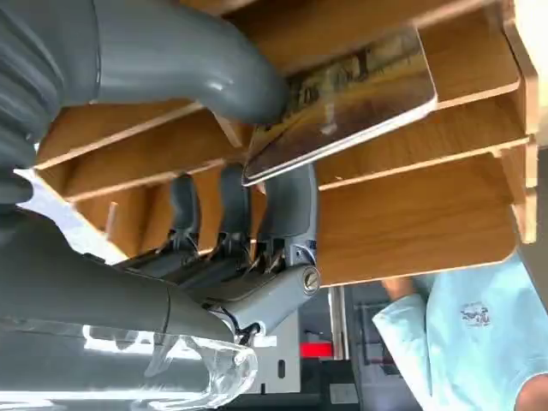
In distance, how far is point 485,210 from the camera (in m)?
0.195

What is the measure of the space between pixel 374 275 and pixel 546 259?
0.137m

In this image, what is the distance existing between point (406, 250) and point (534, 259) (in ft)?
0.387

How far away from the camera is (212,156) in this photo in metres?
0.177

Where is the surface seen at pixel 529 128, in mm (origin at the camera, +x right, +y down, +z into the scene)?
(97, -29, 137)

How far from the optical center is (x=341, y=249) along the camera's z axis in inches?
8.84

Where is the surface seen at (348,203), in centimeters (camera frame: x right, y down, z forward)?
(4.8, -0.1, 23.5)

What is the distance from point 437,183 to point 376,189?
0.118ft

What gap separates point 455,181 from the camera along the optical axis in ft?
0.688

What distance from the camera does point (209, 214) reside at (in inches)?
9.18

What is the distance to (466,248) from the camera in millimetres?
191

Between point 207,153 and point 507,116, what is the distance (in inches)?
5.23

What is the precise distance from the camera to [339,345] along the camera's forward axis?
1344mm

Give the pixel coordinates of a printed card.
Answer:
[348, 104]

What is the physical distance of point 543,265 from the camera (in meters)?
0.247
